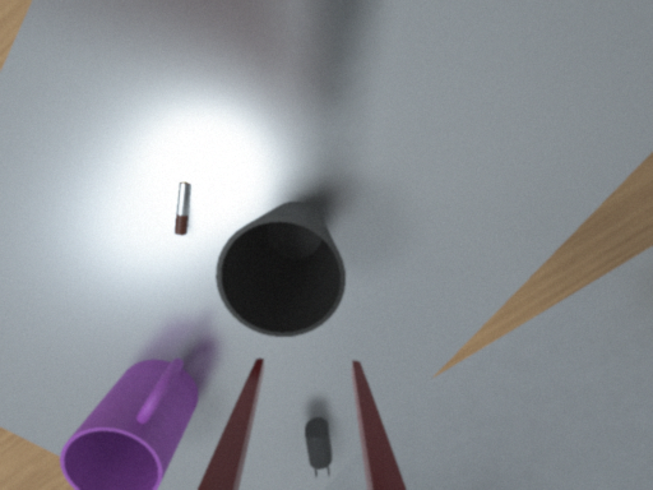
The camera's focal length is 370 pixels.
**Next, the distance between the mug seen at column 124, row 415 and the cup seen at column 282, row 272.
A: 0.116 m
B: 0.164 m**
B: 0.164 m

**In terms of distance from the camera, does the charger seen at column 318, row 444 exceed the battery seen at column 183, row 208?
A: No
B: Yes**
B: Yes

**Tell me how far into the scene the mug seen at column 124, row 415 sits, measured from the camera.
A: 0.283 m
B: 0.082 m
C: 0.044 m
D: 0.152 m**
A: 0.283 m

